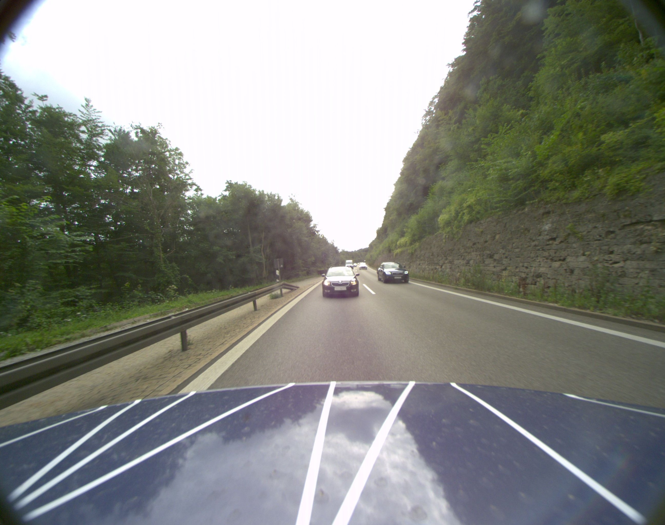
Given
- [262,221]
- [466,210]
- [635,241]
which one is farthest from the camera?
[262,221]

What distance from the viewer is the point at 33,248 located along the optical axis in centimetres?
958

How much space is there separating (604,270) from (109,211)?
28011mm

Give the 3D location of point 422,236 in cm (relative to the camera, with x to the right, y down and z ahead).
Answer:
(915, -293, 2402)

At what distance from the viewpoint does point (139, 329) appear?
895 cm

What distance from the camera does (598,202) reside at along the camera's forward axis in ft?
23.6

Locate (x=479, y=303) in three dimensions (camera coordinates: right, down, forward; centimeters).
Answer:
(560, 146, 896)

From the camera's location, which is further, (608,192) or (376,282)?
(376,282)

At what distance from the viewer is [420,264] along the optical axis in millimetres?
22865

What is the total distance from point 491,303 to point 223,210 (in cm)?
2319

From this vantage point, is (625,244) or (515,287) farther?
(515,287)

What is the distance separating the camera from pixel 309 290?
1563 cm

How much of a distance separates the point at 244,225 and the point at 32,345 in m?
21.1

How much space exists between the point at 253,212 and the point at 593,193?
79.3ft

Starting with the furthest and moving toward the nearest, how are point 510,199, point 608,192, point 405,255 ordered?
point 405,255 → point 510,199 → point 608,192

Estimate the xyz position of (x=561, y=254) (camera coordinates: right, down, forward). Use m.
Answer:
(7.86, -0.37, 8.05)

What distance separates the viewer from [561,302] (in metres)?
7.15

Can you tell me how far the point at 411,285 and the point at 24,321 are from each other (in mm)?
18279

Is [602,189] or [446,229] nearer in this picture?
[602,189]

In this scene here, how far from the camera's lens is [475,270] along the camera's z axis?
40.4ft

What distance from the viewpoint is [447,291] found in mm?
12578

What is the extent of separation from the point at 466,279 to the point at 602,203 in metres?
6.29

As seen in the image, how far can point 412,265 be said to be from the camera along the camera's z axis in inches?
1001
